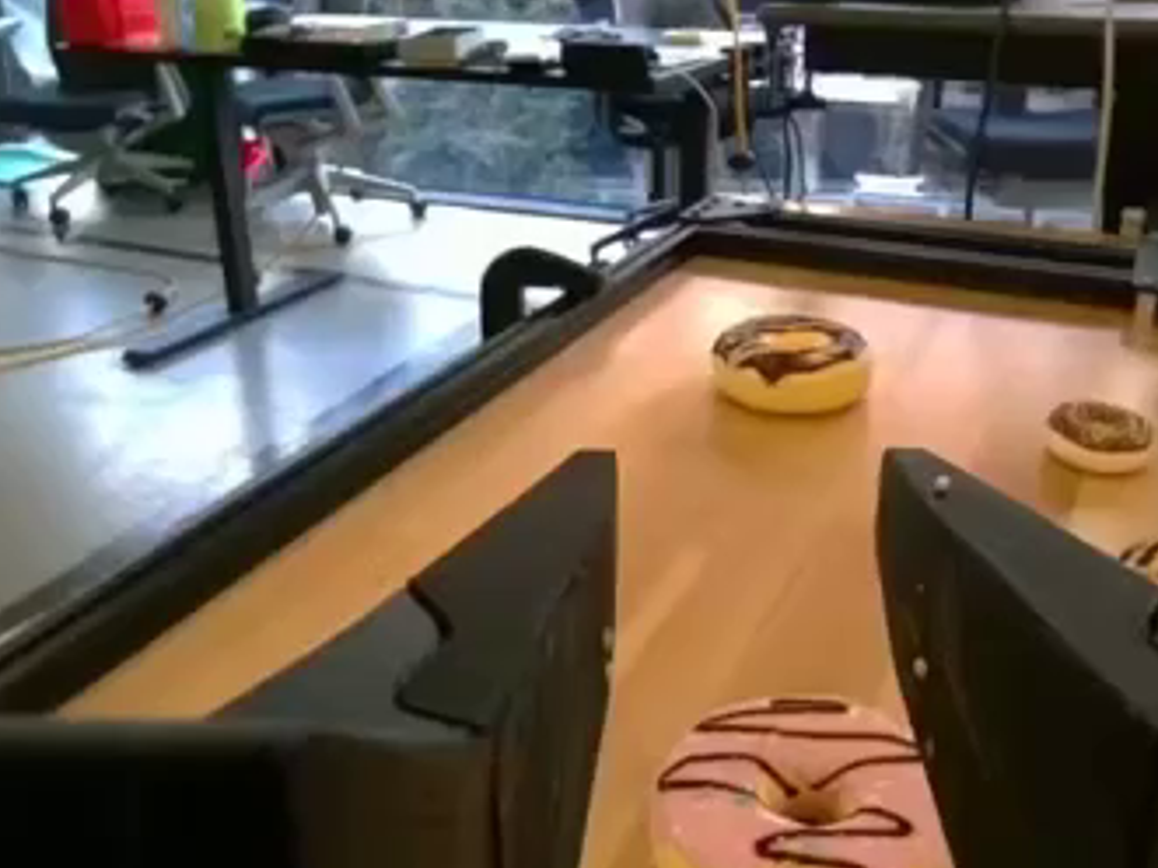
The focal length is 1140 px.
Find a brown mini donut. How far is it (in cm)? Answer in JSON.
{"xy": [1100, 432], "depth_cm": 53.2}
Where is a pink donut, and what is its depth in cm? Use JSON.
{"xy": [795, 817], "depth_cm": 28.9}
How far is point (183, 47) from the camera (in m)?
2.166
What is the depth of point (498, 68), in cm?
203.6
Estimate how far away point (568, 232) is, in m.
3.504
